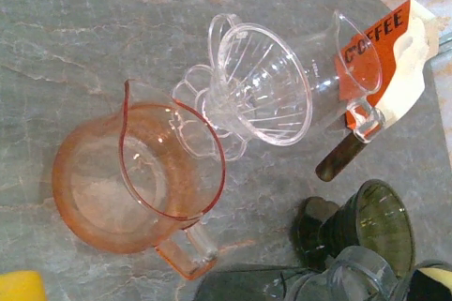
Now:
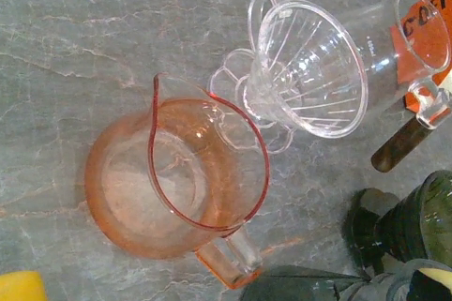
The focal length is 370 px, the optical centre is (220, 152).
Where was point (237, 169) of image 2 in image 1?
[196, 171]
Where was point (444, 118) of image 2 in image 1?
[376, 133]
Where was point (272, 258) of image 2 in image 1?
[226, 257]
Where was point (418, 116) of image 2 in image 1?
[355, 131]
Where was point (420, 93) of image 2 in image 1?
[357, 111]
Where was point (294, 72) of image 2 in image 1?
[248, 88]
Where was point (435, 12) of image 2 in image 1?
[369, 43]
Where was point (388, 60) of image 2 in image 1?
[330, 81]
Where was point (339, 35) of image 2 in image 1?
[287, 56]
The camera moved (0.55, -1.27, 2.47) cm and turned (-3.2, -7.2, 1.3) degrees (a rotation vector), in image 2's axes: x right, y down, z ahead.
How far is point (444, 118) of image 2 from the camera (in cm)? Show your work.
In image 1: (376, 133)
Lens distortion: small
Corrected for the turn = (376, 133) rotated by (3.2, 7.2, -1.3) degrees = (434, 106)
Parallax in y = 106 - 118 = -12 px
Pixels from centre = 106 - 152 = -46 px
Depth = (focal length * move down - pixels from centre * move ahead) / parallax = (370 * (-1.27) - (-46) * 2.47) / (-12) = (-469.9 - (-113.62)) / (-12) = -356.28 / (-12) = 29.7 cm
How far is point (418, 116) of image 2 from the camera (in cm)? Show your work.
In image 1: (355, 131)
Lens distortion: small
Corrected for the turn = (355, 131) rotated by (3.2, 7.2, -1.3) degrees = (411, 105)
Parallax in y = 105 - 116 = -11 px
Pixels from centre = 105 - 152 = -47 px
Depth = (focal length * move down - pixels from centre * move ahead) / parallax = (370 * (-1.27) - (-47) * 2.47) / (-11) = (-469.9 - (-116.09)) / (-11) = -353.81 / (-11) = 32.2 cm
